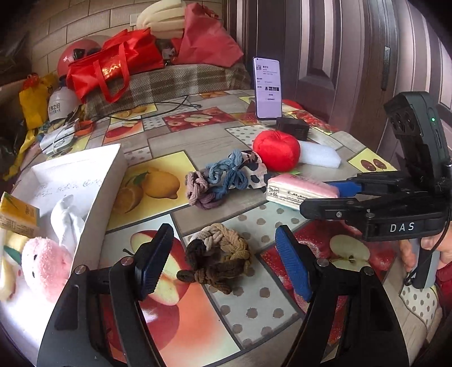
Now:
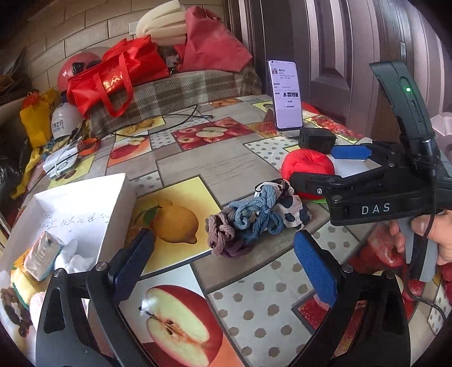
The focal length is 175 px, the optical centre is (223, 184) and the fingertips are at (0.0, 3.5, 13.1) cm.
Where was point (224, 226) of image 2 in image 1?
[200, 179]
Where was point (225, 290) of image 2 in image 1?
[198, 233]
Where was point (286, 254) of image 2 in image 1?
[251, 210]
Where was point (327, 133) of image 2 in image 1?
[301, 123]
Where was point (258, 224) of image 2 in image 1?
[226, 178]
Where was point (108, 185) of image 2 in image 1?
[103, 154]
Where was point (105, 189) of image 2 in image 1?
[101, 157]
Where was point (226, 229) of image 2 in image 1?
[201, 181]
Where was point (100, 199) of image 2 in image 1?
[96, 166]
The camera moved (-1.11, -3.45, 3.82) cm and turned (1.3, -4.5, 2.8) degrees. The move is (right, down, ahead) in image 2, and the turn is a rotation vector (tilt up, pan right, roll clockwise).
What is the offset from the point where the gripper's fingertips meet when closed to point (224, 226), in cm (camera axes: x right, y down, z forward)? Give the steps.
In image 1: (200, 179)
Lens distortion: small
With the camera's turn undone = (200, 179) rotated by (-1.3, 4.5, -2.8) degrees = (214, 184)
Disparity in y = 184 − 226 = -42 px
Pixels from centre = 184 − 184 = 0 px
Depth = (focal length × move down − pixels from centre × move ahead) ÷ disparity = (175 × (-3.45) − 0 × 3.82) ÷ (-42) = (-603.75 − 0) ÷ (-42) = -603.75 ÷ (-42) = 14.4 cm
Right of the camera = (x − centre x) × depth ÷ focal length = (224 − 223) × 14.4 ÷ 175 = 0.1 cm
Down from the camera = (y − centre y) × depth ÷ focal length = (226 − 184) × 14.4 ÷ 175 = 3.5 cm
Offset = (right, down, depth) − fingertips = (0.1, 3.5, 14.4) − (0.0, 3.5, 13.1) = (0.1, 0.0, 1.3) cm
Would the fingertips close on that exact spot? maybe
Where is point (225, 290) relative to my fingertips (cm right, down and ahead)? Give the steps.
In image 1: (198, 233)
Lens distortion: too large to triangulate
Estimated depth ≈ 12.5 cm
Right of the camera ≈ 0.2 cm
Down from the camera ≈ 8.7 cm
Offset = (right, down, depth) − fingertips = (0.2, 8.7, 12.5) − (0.0, 3.5, 13.1) = (0.2, 5.2, -0.6) cm
Would the fingertips close on that exact spot? no
